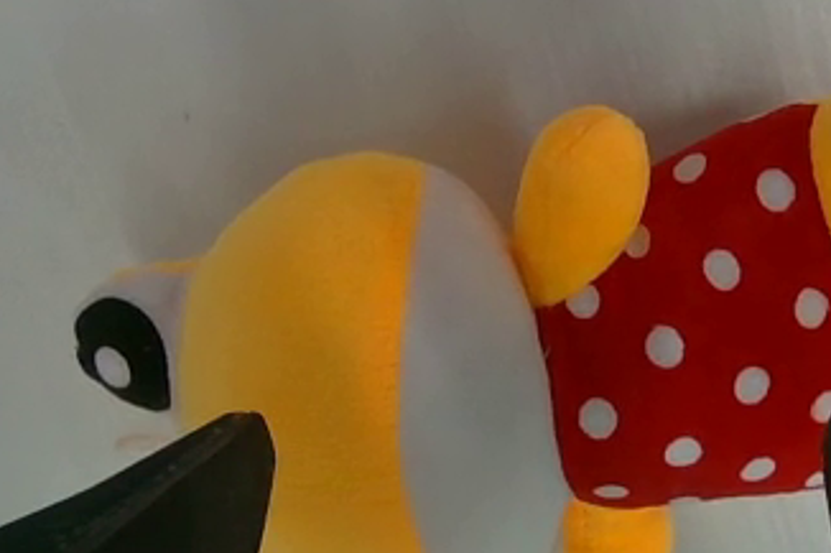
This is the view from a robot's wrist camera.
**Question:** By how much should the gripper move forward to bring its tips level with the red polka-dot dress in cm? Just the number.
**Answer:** 3.7

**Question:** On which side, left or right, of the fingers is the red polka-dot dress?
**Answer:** right

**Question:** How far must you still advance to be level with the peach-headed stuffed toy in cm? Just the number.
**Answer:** 2.7

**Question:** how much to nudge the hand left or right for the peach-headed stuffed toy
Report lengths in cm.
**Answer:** left by 0.8

